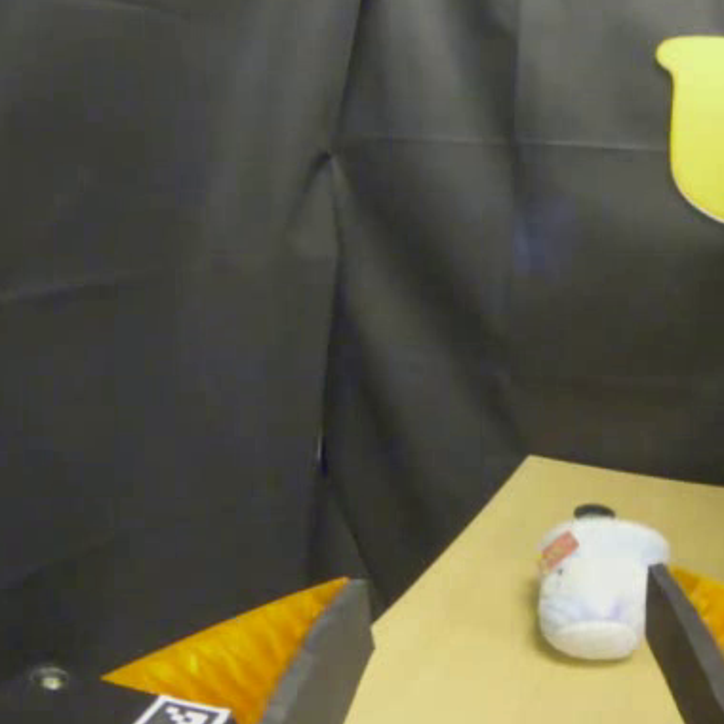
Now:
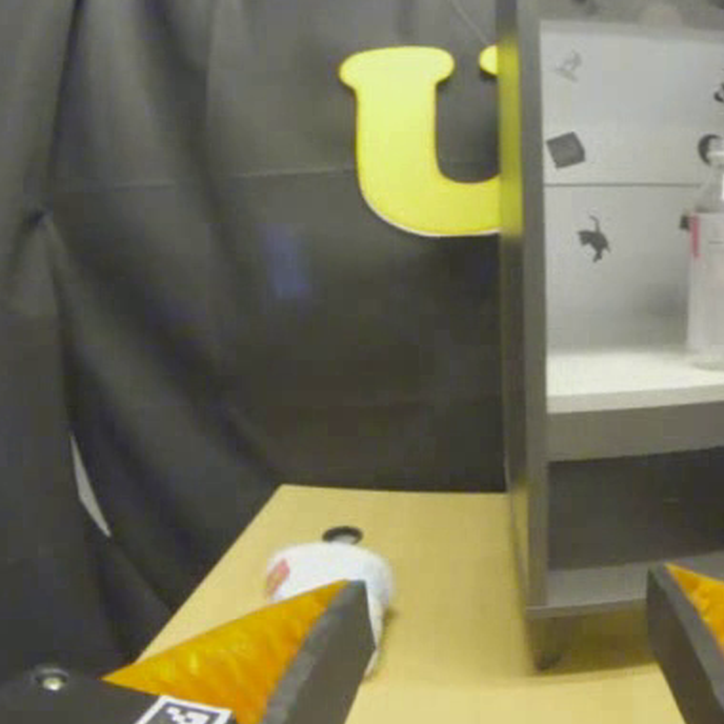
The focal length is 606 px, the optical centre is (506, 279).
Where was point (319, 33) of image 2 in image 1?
[632, 13]
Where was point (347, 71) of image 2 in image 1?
[664, 54]
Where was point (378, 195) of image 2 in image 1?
[687, 179]
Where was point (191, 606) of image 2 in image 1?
[428, 574]
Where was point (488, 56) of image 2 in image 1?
out of view
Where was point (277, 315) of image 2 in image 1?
[570, 286]
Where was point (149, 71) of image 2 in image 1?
[453, 30]
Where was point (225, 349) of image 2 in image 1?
[507, 314]
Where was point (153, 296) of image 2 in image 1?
[438, 253]
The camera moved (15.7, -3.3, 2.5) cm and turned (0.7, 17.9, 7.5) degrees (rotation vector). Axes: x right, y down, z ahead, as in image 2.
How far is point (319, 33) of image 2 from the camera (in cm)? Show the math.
In image 1: (632, 13)
Lens distortion: too large to triangulate
Depth ≈ 83.8 cm
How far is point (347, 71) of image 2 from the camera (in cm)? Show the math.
In image 1: (664, 54)
Lens distortion: too large to triangulate
Depth ≈ 83.4 cm
